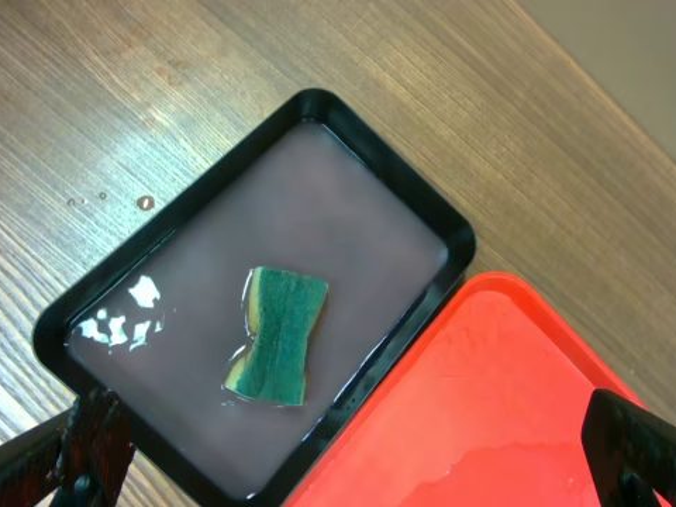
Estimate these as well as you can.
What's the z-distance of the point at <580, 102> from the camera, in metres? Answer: 0.475 metres
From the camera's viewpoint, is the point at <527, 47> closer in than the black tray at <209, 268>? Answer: no
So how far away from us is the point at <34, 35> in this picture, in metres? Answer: 0.357 metres
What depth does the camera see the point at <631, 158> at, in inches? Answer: 18.6 inches
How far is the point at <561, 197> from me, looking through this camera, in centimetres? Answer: 43.9 centimetres
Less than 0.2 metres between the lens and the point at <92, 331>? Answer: no
